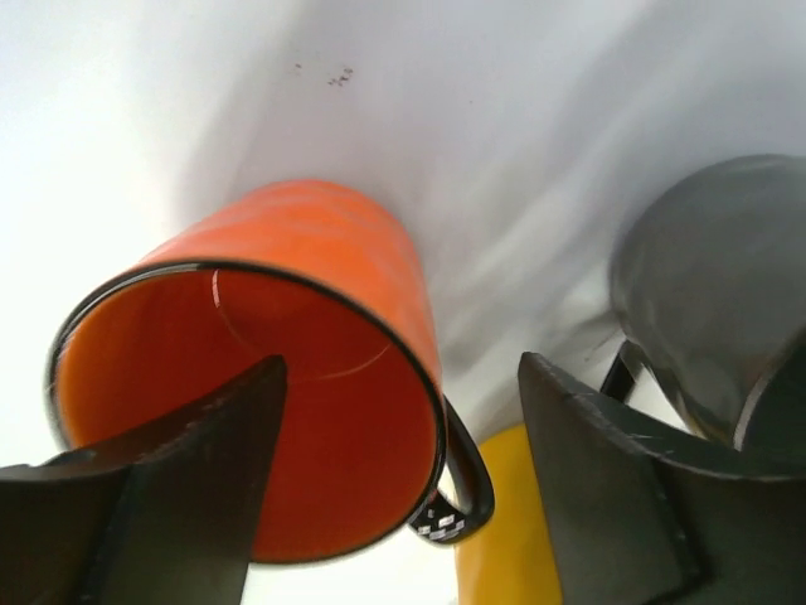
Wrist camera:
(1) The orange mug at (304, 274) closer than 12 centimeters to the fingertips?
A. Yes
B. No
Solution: A.
